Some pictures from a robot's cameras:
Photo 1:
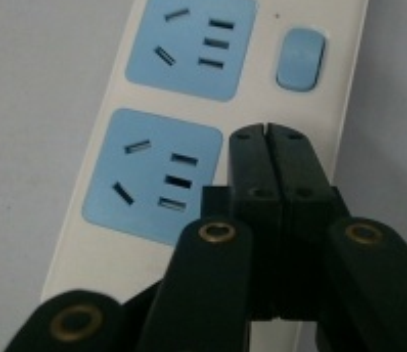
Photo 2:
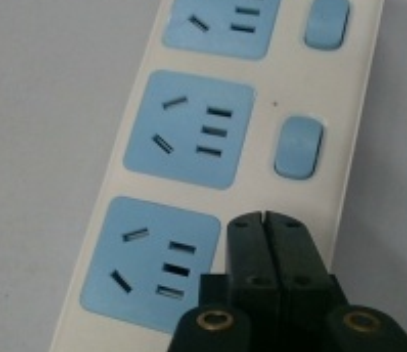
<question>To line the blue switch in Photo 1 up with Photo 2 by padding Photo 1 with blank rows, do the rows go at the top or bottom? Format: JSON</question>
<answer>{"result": "top"}</answer>
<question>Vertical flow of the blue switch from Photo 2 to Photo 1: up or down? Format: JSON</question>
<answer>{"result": "up"}</answer>
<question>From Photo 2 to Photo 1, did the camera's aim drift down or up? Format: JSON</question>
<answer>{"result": "down"}</answer>
